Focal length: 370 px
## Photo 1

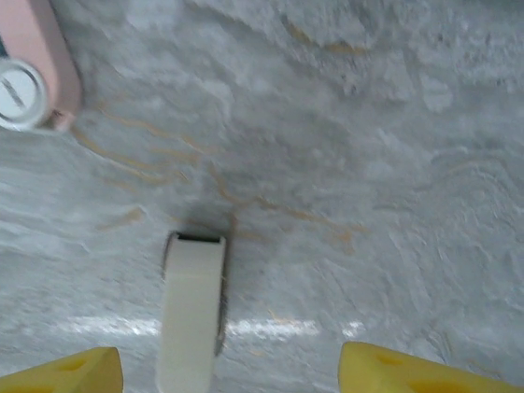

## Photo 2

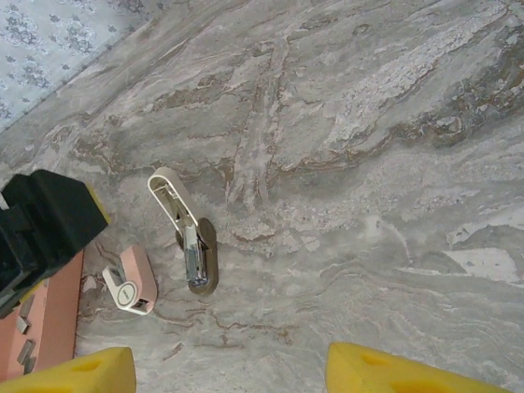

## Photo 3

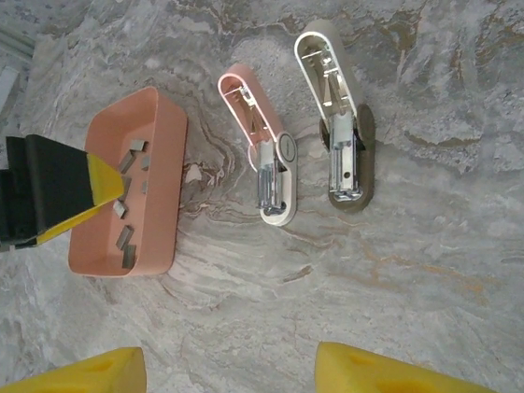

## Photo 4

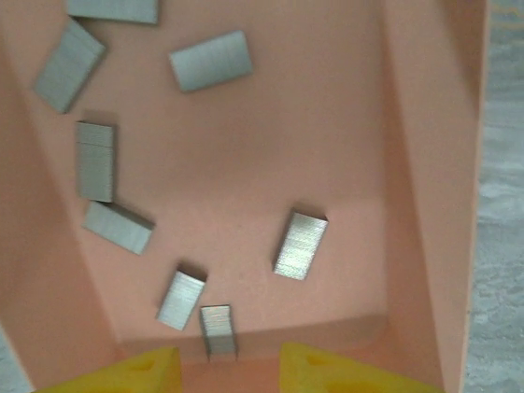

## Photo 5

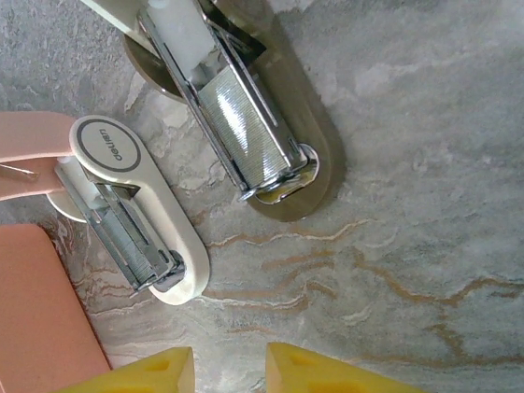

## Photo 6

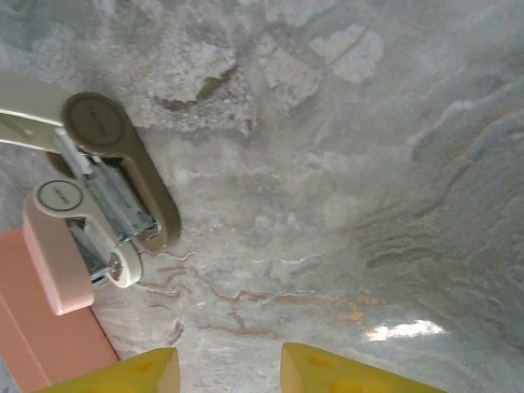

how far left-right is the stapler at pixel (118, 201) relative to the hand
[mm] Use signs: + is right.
-42
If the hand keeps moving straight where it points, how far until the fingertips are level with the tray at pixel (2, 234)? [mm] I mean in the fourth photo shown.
29
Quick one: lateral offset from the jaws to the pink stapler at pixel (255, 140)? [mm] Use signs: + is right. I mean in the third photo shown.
21
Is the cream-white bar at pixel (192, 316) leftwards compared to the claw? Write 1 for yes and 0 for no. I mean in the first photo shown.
1
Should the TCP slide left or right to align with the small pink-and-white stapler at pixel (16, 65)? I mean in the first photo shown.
left
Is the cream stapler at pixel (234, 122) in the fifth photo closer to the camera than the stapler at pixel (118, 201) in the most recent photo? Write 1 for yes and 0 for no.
1
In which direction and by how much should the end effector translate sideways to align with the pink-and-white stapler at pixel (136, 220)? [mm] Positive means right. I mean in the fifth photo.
-29
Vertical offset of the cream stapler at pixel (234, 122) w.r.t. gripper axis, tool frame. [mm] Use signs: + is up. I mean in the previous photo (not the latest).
57
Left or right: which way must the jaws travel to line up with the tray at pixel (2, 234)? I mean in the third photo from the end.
left
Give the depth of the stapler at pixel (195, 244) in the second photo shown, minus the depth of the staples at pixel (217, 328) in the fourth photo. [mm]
162
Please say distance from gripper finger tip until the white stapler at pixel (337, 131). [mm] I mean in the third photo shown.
179
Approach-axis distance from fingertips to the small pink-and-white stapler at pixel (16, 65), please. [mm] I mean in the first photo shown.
81
